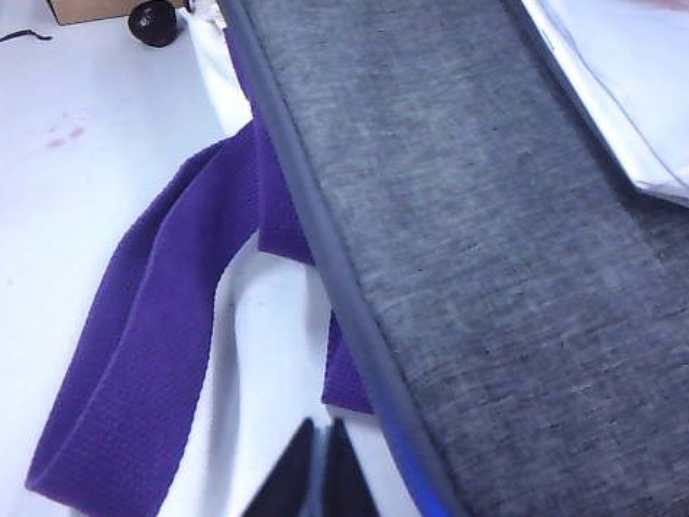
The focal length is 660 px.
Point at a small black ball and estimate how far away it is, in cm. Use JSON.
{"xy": [151, 20], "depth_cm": 41.1}
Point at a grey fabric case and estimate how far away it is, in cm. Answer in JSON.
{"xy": [582, 354], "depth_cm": 14.4}
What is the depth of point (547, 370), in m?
0.141
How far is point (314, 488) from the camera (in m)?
0.079
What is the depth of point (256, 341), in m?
0.245
